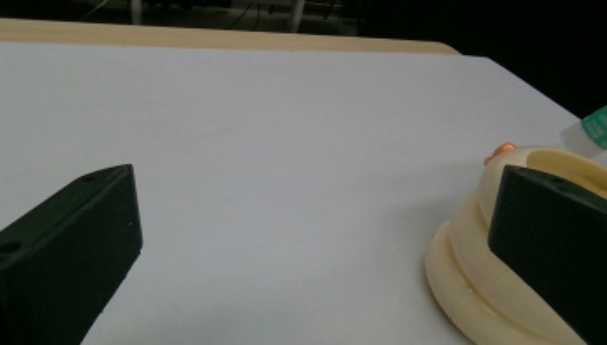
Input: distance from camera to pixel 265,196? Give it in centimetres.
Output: 26.6 cm
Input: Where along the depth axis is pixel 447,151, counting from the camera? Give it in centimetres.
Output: 38.1 cm
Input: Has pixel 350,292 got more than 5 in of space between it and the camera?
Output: yes
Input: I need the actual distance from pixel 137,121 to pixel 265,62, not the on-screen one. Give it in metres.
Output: 0.179 m
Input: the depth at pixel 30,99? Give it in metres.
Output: 0.276 m
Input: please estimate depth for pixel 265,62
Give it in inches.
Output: 16.5 in
